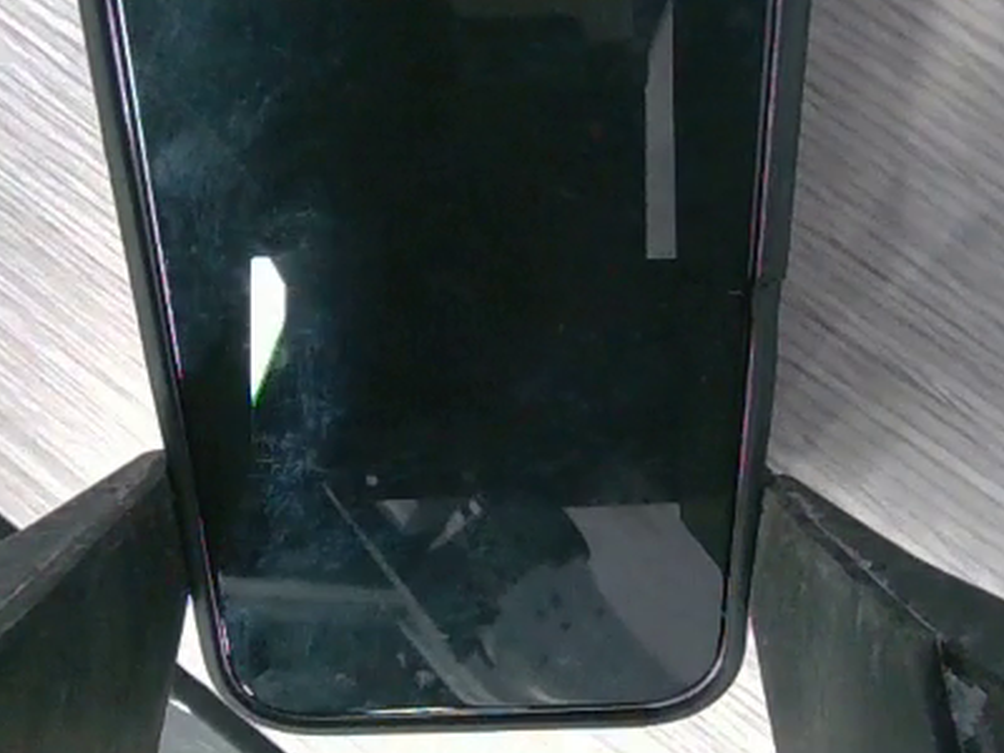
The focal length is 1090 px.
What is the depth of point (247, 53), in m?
0.112
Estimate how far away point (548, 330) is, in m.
0.124
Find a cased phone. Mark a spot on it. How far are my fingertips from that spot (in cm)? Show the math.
Where the fingertips would meet: pixel (470, 490), depth ≈ 14.9 cm
Cased phone: pixel (453, 139), depth ≈ 11.5 cm
Forward = object depth − fingertip depth = 11.5 − 14.9 = -3.4 cm
Right of the fingertips ≈ -0.1 cm
Down from the fingertips ≈ -4.1 cm
Distance = √(forward² + right² + down²) = √((-3.4)² + (-0.1)² + (-4.1)²) = 5.3 cm
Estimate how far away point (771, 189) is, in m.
0.117
